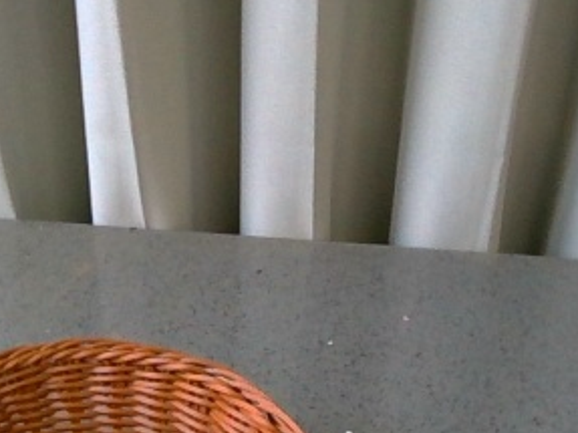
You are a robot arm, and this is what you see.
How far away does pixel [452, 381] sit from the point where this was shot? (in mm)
525
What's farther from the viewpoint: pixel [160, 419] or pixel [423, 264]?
pixel [423, 264]
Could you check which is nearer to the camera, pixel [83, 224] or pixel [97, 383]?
pixel [97, 383]
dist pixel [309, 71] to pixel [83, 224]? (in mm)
250
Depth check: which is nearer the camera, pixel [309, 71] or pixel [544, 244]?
pixel [309, 71]
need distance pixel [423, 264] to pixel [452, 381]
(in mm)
162
